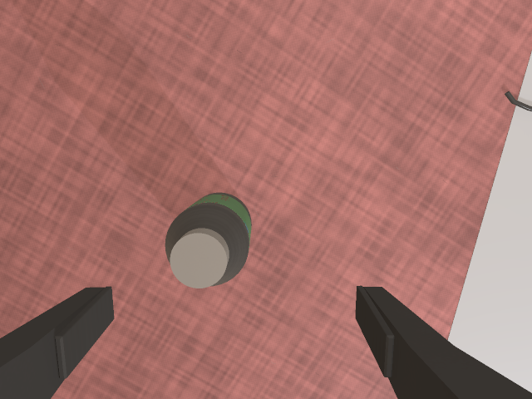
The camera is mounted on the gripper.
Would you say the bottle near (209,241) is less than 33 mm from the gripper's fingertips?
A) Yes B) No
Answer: B) No
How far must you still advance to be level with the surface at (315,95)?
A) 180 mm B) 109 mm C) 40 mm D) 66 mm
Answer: A) 180 mm
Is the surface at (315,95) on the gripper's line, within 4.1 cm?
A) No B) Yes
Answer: A) No
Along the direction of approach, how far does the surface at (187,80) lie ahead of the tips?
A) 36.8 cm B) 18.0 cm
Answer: B) 18.0 cm
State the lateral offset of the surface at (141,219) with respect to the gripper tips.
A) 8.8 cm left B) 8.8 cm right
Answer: A) 8.8 cm left
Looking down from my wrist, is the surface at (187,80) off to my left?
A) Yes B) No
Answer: A) Yes
